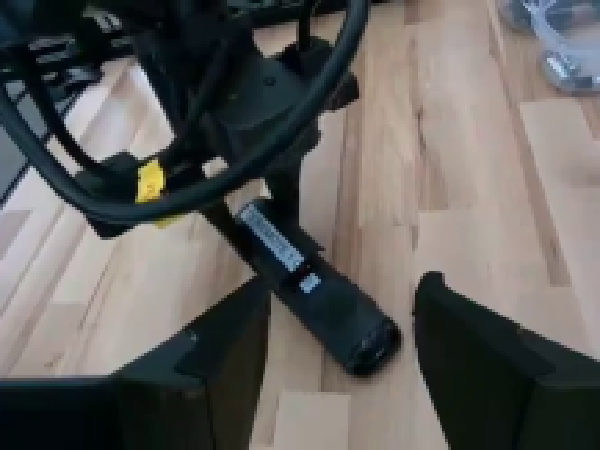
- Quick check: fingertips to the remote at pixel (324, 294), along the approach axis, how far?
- 5.2 in
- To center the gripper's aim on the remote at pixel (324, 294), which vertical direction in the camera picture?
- down
